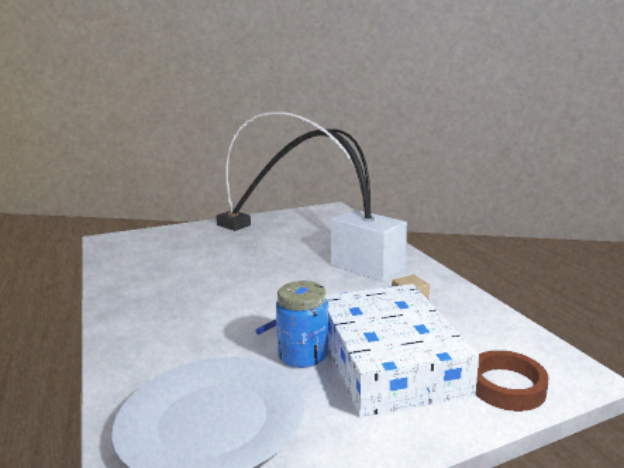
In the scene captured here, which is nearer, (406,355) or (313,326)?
(406,355)

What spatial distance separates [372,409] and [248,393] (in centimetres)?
16.1

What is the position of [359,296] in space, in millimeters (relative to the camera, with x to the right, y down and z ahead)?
(74, 98, 812)

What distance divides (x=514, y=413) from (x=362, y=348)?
0.202 m

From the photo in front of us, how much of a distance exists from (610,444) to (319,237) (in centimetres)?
142.9

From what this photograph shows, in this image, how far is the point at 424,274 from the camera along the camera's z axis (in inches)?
40.40

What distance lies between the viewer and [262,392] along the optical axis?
27.13 inches

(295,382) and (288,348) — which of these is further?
(288,348)

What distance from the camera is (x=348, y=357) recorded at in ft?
2.211

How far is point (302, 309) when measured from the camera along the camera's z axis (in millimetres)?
713

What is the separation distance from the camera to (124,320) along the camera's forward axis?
889 mm

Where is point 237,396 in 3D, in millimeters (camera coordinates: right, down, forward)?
(-94, 208, 687)

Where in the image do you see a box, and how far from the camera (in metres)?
[397, 350], 0.670 metres

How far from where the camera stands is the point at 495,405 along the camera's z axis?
0.652 metres

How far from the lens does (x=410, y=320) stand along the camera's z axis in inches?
29.08

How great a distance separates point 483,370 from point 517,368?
0.047 m

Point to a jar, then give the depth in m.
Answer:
[302, 323], 0.717 m

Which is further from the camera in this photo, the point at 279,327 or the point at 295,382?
the point at 279,327

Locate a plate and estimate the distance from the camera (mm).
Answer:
(209, 419), 649 mm

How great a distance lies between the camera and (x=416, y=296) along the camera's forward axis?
806 millimetres
